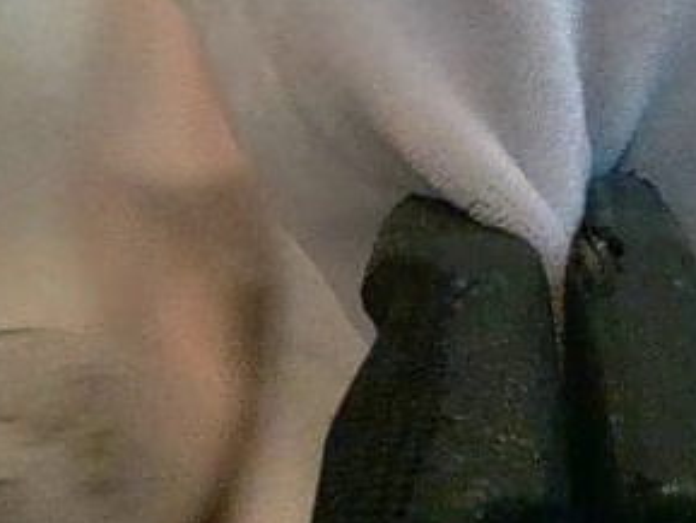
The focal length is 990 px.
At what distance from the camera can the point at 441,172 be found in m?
0.086

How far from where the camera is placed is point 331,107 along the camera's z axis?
0.104m

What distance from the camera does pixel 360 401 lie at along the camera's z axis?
0.071 m

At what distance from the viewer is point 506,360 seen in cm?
6.9

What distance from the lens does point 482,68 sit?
91mm

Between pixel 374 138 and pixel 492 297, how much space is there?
1.07 inches

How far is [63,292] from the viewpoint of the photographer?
28.0 centimetres

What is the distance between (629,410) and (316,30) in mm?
60

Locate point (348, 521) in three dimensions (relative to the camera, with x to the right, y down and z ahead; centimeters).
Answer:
(0.0, 1.6, 6.2)

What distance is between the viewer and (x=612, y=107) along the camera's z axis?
9.2cm

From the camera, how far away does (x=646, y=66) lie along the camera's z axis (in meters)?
0.092

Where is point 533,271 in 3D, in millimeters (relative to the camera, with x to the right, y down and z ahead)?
(15, 1, 78)

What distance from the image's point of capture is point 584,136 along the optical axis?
0.089m

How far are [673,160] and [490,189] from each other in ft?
0.073

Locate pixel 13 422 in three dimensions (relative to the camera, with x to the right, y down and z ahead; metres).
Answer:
(-0.070, 0.033, 0.223)
